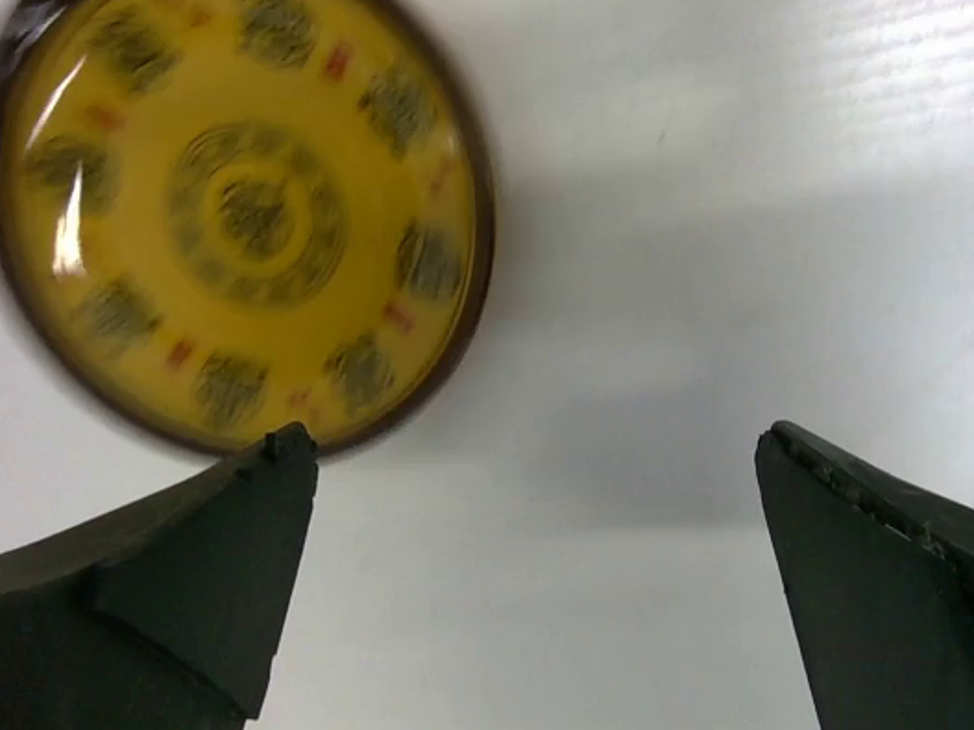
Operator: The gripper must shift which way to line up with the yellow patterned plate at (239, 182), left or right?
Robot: left
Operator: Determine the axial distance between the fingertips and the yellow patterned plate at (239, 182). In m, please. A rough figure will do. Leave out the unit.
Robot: 0.09
